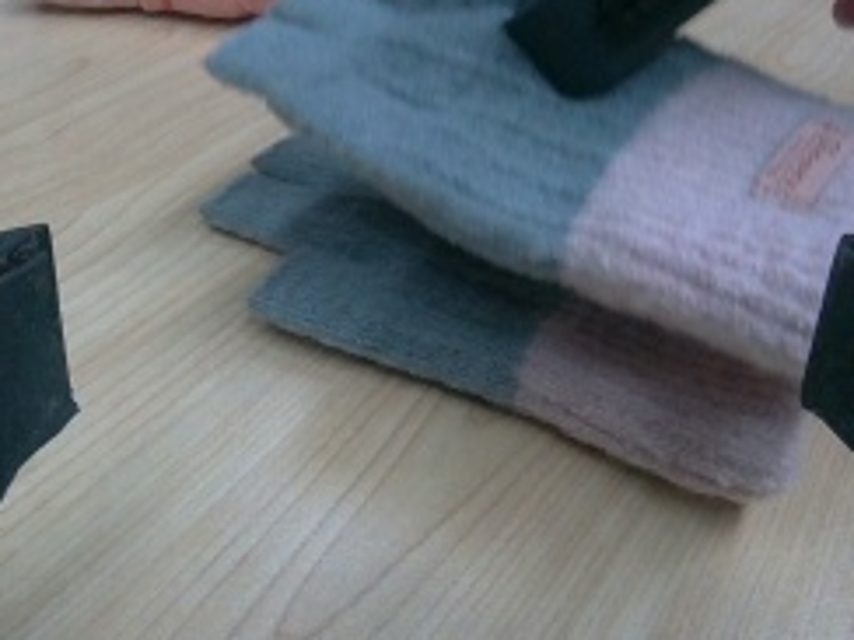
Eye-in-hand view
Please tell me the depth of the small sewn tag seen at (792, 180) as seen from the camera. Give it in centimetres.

Estimated at 14.2 centimetres.

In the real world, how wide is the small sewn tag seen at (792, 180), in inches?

I'd estimate 0.4 inches.

